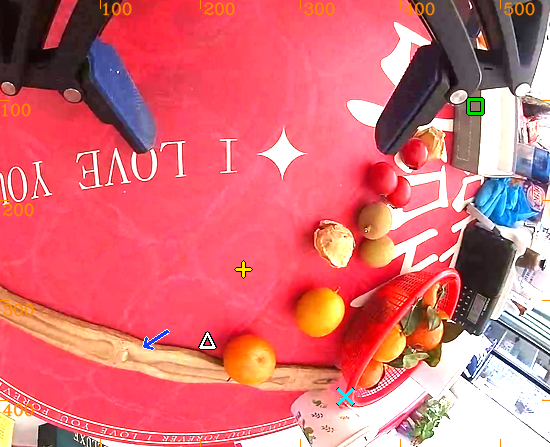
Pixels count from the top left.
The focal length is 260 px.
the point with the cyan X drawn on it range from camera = 18.8 cm
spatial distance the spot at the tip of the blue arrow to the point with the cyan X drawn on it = 16.9 cm
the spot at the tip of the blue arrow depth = 13.3 cm
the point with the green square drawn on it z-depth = 18.7 cm
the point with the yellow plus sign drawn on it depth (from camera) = 15.6 cm
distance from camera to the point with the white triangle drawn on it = 16.0 cm
